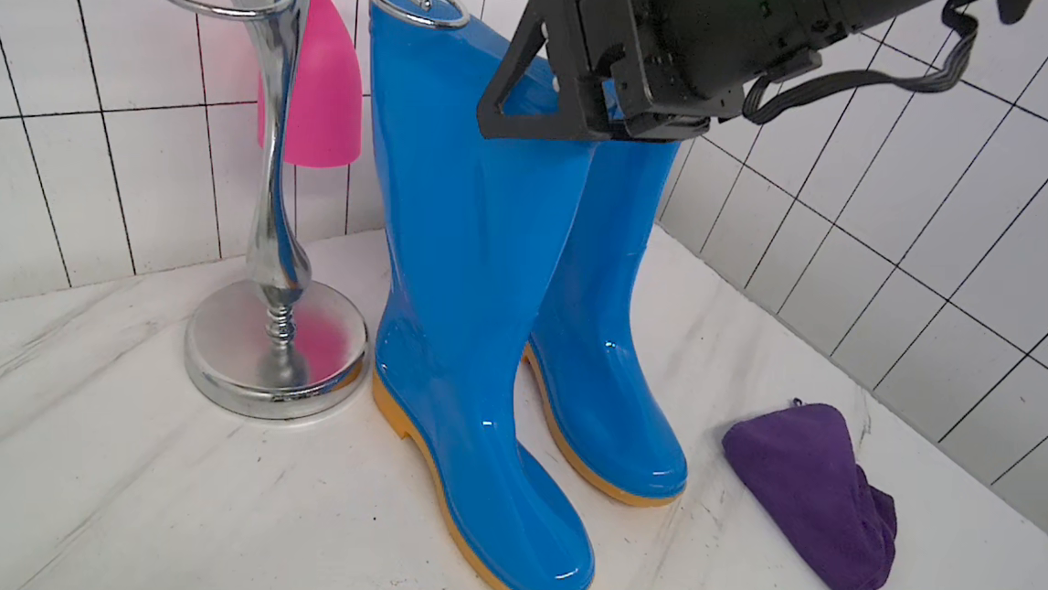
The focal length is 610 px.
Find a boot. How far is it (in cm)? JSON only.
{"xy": [478, 198], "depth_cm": 33.7}
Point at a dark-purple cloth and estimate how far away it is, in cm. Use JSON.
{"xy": [789, 449], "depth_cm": 50.3}
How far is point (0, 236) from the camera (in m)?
0.47
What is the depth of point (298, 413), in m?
0.47
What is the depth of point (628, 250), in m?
0.44
